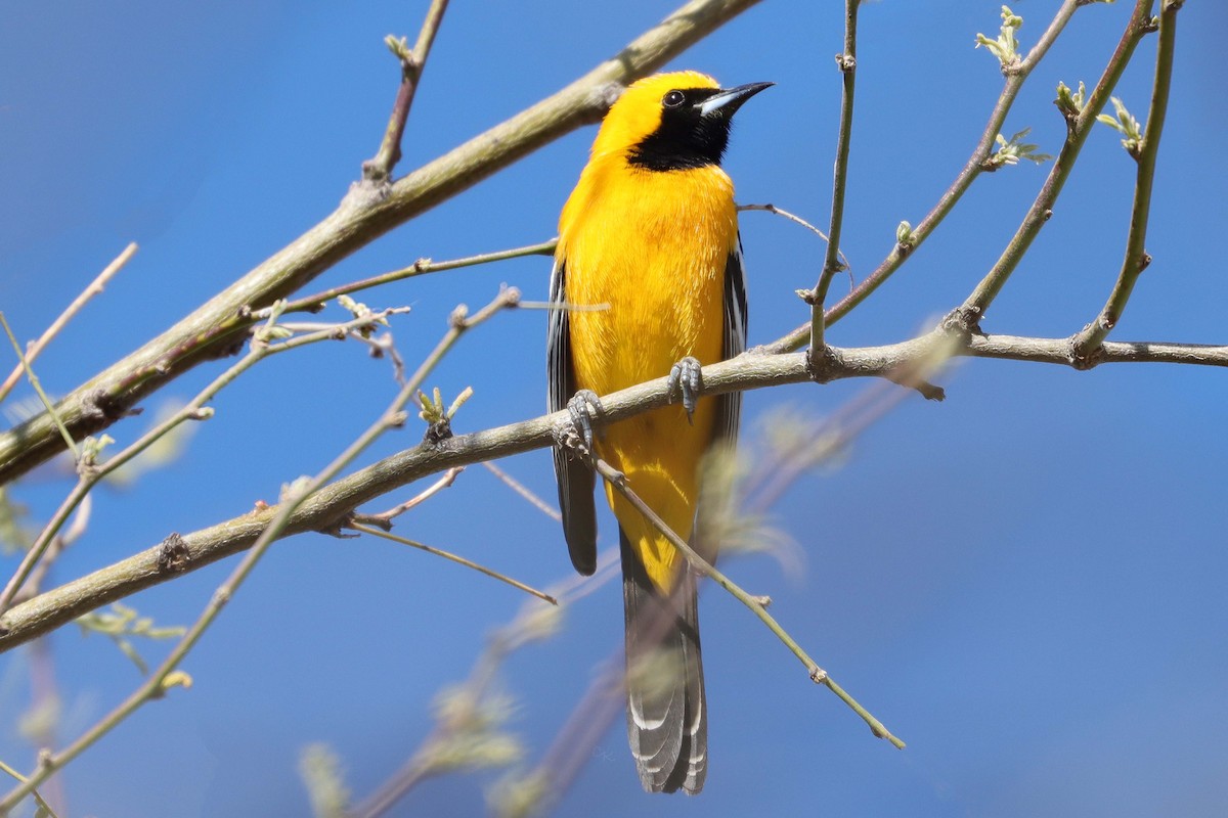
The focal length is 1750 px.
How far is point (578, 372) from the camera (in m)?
0.456
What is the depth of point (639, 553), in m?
0.457
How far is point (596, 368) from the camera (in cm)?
44.6
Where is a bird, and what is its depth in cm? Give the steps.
Location: (634, 336)
Opposite edges: (650, 76), (650, 787)
Size in the image = 787 - 76 = 711 px
Actual size: about 18.3 cm
Depth = focal length * actual size / size in the image = 1750 * 18.3 / 711 = 45.0 cm
